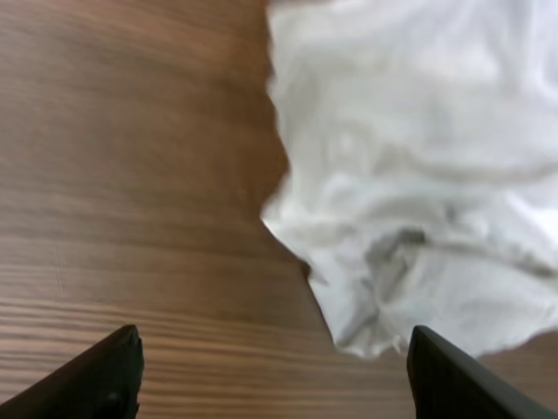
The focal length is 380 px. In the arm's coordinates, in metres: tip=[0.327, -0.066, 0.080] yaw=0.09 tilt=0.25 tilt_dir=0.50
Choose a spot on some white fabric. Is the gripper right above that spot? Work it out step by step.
White fabric: at (457, 207)
Spot straight below the gripper: (231, 215)
Offset right in the image: about 0.125 m
Offset up in the image: about -0.006 m, after correcting for the viewing angle (in raw pixels, the point is above the landing spot)
Image right, in the arm's axes = (cos(yaw), sin(yaw)) = (cos(0.09), sin(0.09)) = (0.996, 0.090)
Image up, in the arm's axes = (-sin(yaw), cos(yaw)) = (-0.090, 0.996)
Move = offset right * image right + offset up * image up = 0.125 * (0.996, 0.090) + (-0.006) * (-0.090, 0.996) = (0.125, 0.005) m
Target = tip + move = (0.327, -0.066) + (0.125, 0.005) = (0.452, -0.061) m
Distance to move = sqrt(0.125^2 + 0.005^2) = 0.125 m
Lined up (within 0.02 m)? 0.125 >= 0.02, so no
